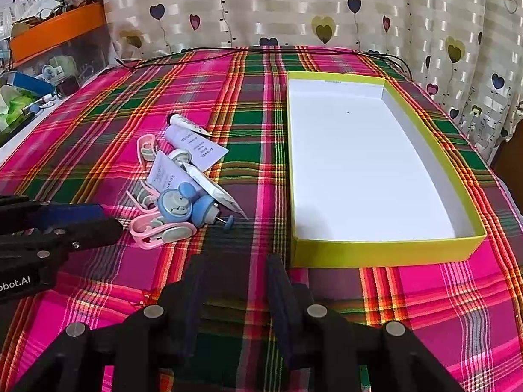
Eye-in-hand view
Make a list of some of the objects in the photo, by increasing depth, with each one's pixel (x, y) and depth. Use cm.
- blue plastic toy: [173, 207]; 18.0 cm
- pink plastic clip: [147, 235]; 18.3 cm
- blue plastic toy: [205, 210]; 18.8 cm
- white tube: [216, 191]; 19.0 cm
- pink plastic clip: [146, 147]; 27.7 cm
- white tube: [179, 120]; 29.9 cm
- orange storage box: [77, 40]; 52.1 cm

